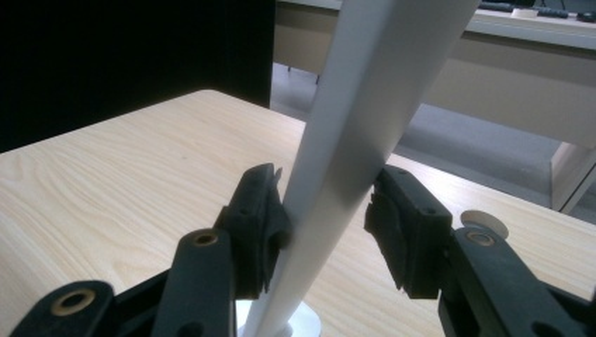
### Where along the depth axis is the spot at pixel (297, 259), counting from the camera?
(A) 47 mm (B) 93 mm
B

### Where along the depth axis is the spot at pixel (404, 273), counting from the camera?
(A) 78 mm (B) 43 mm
A

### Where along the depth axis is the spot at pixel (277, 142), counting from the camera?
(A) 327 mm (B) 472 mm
B

